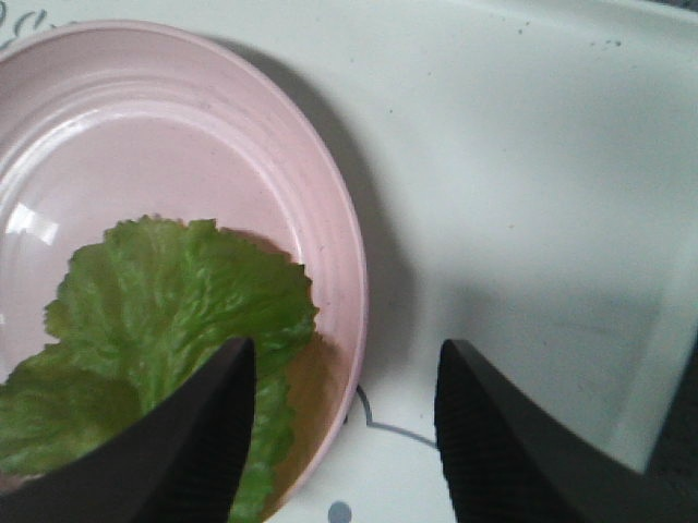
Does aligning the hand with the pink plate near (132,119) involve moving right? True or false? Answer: false
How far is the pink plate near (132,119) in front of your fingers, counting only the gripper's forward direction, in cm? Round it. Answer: about 13 cm
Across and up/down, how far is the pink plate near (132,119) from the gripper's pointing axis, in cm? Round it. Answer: 9 cm left / 4 cm up
